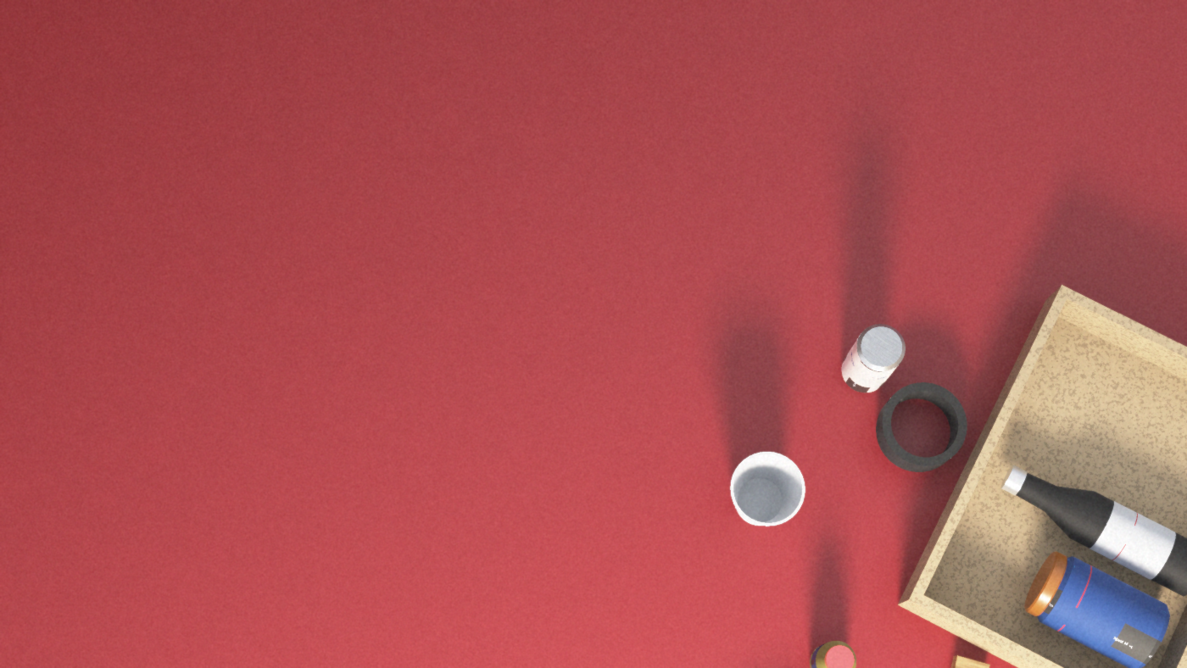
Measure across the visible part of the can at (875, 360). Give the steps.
Real span ≈ 5.0 cm
Endpoints: (853, 345), (892, 371)
Apparent span = √((892 - 853)² + (371 - 345)²) = 47 px
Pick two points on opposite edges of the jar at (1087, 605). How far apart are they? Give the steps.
Real span ≈ 14.7 cm
Endpoints: (1034, 578), (1160, 642)
Apparent span = √((1160 - 1034)² + (642 - 578)²) = 141 px
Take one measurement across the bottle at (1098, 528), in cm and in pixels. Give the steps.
Real span ≈ 5.7 cm
Endpoints: (1089, 547), (1113, 501)
Apparent span = √((1113 - 1089)² + (547 - 501)²) = 52 px
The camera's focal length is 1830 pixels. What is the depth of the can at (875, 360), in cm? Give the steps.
Depth = focal length × real span / apparent span = 1830 × 5.0 / 47 = 194.7 cm
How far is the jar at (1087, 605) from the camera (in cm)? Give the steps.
Depth = focal length × real span / apparent span = 1830 × 14.7 / 141 = 190.8 cm
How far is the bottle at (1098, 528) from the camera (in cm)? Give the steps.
Depth = focal length × real span / apparent span = 1830 × 5.7 / 52 = 200.6 cm
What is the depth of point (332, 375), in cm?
212.3
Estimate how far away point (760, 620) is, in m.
2.062
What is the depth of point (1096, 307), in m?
2.064
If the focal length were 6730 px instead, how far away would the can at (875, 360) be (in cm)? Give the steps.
Depth = focal length × real span / apparent span = 6730 × 5.0 / 47 = 716.0 cm
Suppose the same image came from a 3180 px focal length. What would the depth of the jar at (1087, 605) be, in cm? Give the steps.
Depth = focal length × real span / apparent span = 3180 × 14.7 / 141 = 331.5 cm
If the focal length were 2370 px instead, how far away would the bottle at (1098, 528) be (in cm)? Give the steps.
Depth = focal length × real span / apparent span = 2370 × 5.7 / 52 = 259.8 cm
